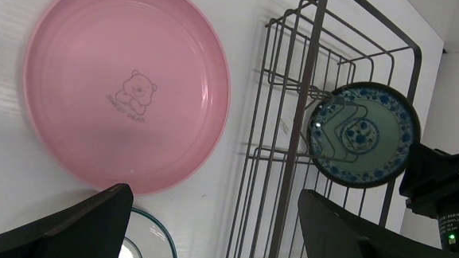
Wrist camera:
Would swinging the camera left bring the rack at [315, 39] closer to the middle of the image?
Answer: No.
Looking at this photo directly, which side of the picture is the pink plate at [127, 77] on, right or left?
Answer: Left.
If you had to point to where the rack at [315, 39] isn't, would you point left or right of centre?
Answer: Left.
